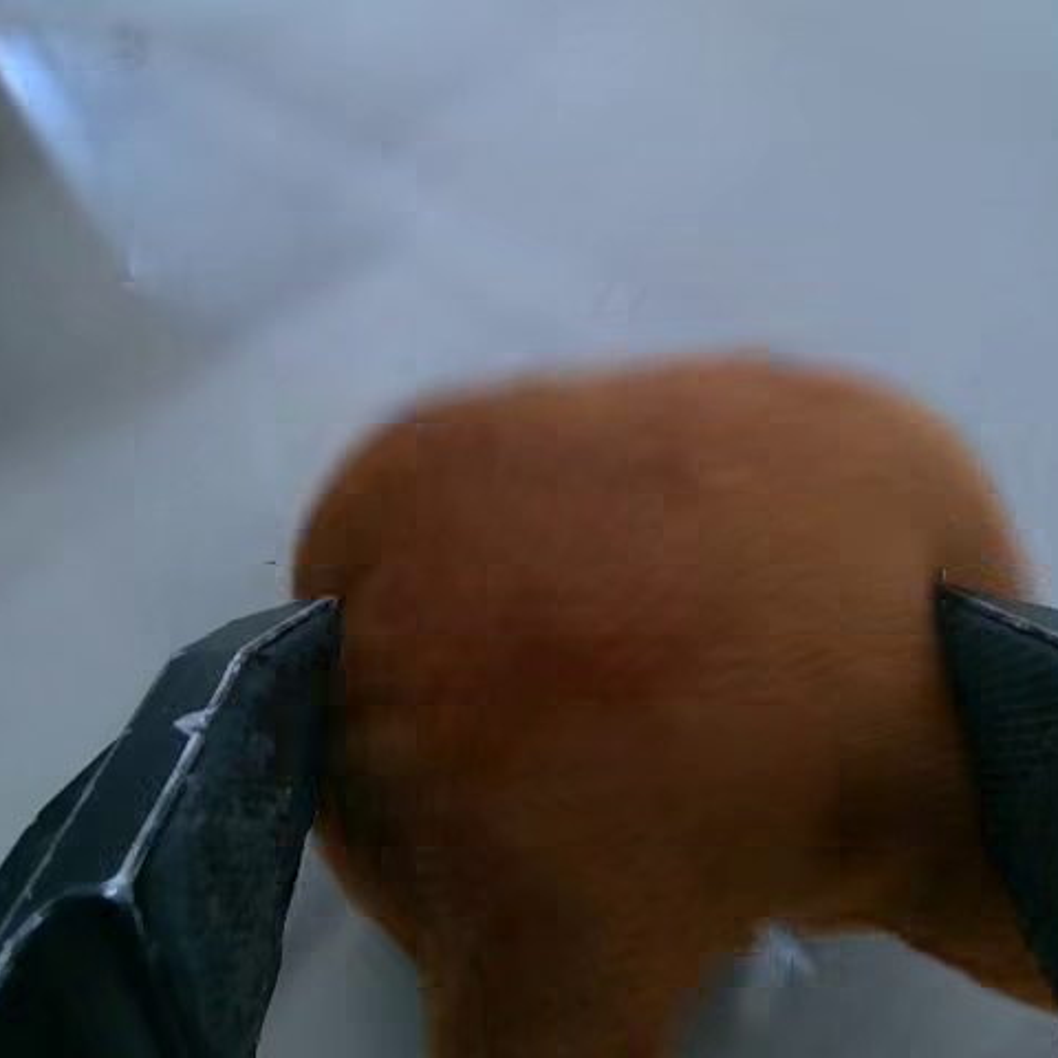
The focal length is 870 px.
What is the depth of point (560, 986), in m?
0.076
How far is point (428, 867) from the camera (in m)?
0.082
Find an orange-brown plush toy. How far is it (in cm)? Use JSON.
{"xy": [653, 726], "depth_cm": 8.0}
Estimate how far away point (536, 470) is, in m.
0.093
